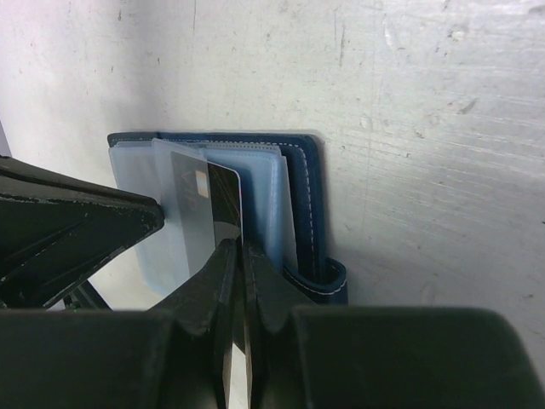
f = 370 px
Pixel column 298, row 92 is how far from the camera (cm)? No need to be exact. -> Depth: 12cm.
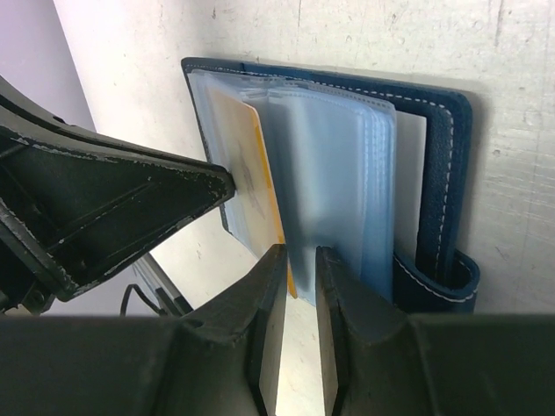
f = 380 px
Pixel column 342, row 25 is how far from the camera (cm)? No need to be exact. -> Depth: 11cm.
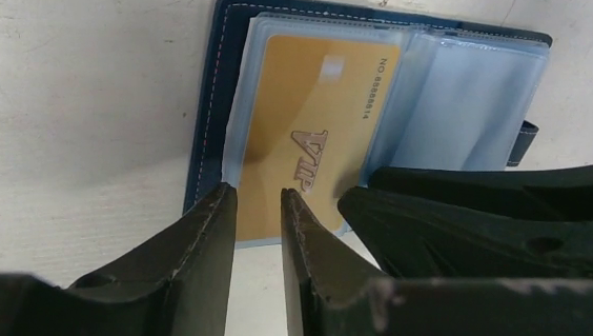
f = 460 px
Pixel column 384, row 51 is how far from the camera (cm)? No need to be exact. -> Depth: 16cm.
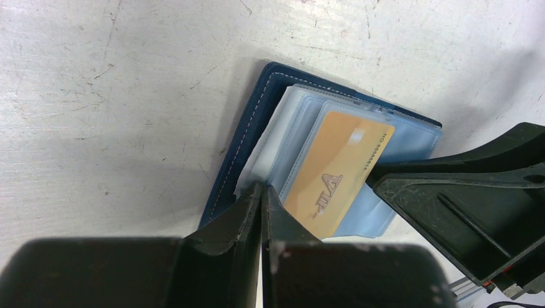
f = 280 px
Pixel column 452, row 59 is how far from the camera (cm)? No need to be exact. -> Depth: 18cm.
